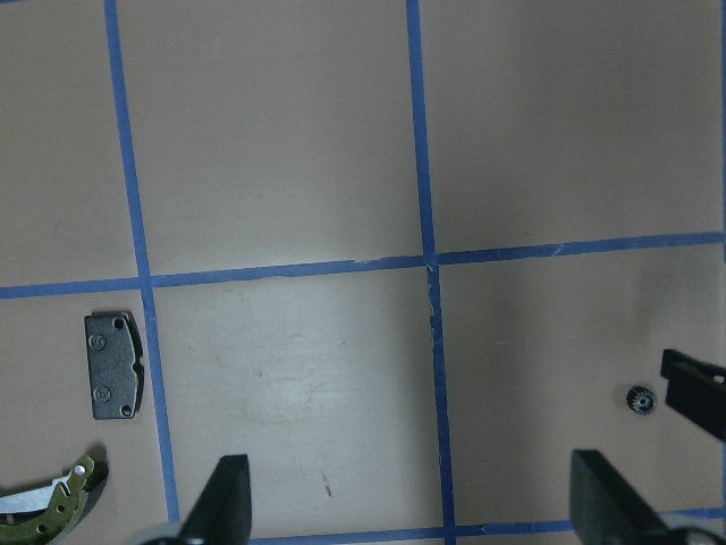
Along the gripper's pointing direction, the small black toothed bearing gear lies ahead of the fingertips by 27.5 centimeters.
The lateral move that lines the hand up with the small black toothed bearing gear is 21.6 centimeters right.
